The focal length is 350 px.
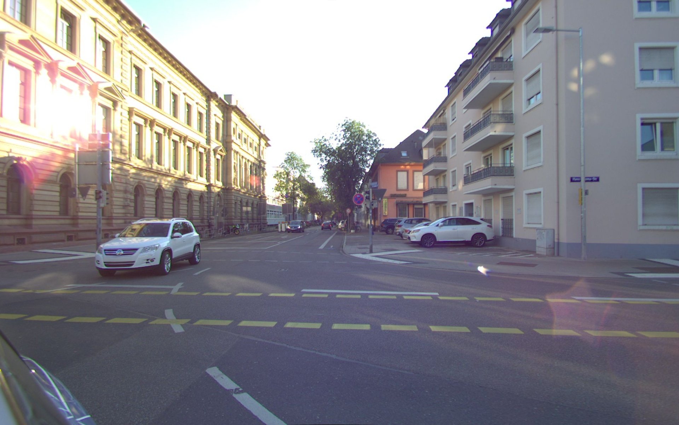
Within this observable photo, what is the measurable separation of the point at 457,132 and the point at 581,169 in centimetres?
1448

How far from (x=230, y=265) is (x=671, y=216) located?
16504 mm

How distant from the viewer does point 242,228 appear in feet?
138

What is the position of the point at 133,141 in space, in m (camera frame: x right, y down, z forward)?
(-16.05, -5.38, 28.22)

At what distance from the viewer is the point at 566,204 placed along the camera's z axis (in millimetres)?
13751

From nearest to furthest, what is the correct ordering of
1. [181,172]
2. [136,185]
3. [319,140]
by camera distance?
[136,185] < [181,172] < [319,140]

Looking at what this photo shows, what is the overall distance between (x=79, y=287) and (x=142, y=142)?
24162 millimetres

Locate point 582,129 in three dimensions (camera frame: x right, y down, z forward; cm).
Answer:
(959, -305, 1361)

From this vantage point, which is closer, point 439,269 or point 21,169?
point 439,269

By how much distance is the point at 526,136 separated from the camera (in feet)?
55.1

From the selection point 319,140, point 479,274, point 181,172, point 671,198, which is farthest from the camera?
point 319,140

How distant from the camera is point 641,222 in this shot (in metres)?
13.3

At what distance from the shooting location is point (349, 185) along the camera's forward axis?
47.2 meters

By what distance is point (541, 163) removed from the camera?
15454mm

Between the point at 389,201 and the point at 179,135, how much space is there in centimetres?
2448

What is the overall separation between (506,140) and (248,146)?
44.4 metres

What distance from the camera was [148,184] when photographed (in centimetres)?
2956

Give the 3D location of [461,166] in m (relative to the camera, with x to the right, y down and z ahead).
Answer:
(9.50, -3.27, 26.33)

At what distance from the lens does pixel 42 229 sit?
61.0 ft

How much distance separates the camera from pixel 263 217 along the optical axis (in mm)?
64360

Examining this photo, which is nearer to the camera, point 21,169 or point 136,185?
point 21,169

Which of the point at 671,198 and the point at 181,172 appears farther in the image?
the point at 181,172

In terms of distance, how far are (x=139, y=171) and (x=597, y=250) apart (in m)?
30.0
